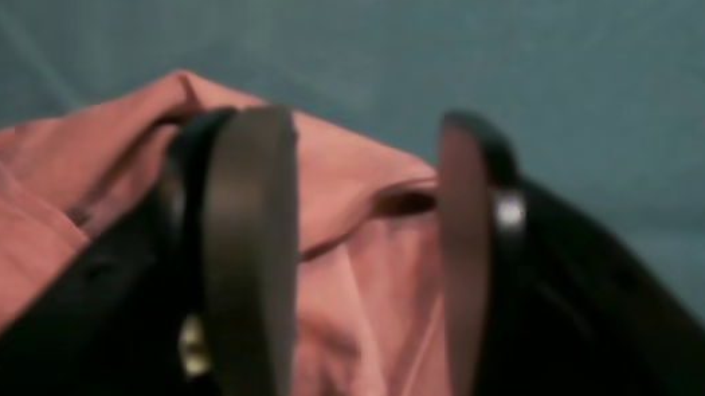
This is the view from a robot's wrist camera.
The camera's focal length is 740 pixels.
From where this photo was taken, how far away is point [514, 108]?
7.8 in
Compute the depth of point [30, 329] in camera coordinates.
2.9 in
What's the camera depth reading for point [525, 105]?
7.7 in
